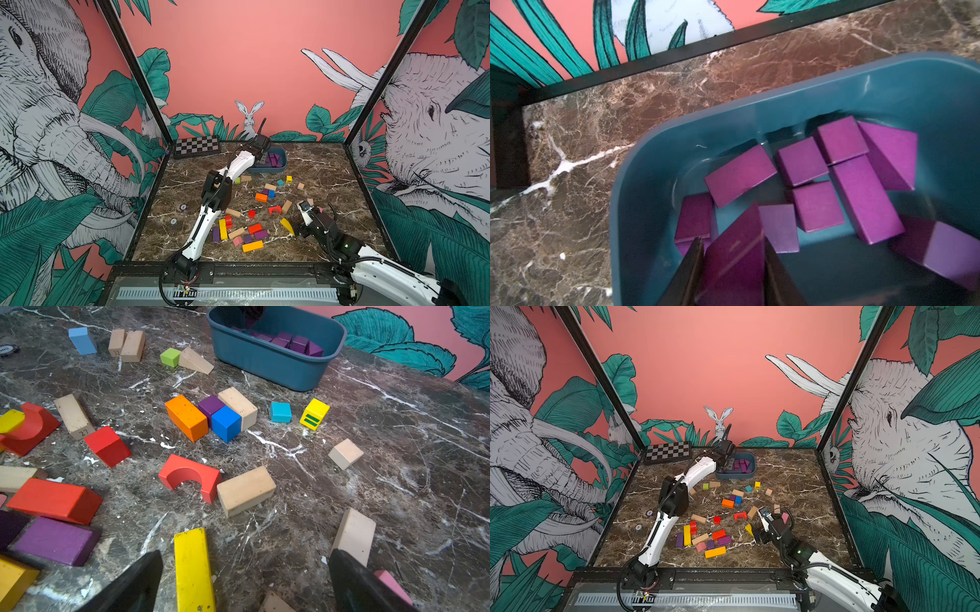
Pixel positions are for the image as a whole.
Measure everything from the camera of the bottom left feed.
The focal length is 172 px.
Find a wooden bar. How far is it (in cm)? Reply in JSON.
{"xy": [245, 490], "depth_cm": 18.3}
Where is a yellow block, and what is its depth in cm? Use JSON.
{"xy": [193, 568], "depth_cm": 15.7}
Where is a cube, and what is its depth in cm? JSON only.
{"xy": [210, 404], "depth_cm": 24.6}
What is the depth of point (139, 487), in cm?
20.7
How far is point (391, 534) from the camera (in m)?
0.200
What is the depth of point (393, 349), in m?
0.426
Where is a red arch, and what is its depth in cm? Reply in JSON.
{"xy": [190, 475], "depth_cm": 20.4}
